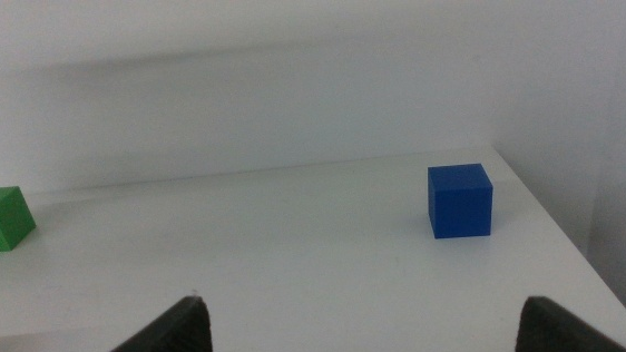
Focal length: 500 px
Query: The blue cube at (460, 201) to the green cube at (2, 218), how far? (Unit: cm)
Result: 45.9 cm
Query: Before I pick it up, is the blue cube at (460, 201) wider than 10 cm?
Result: no
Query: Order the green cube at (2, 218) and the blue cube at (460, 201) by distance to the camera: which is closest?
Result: the blue cube
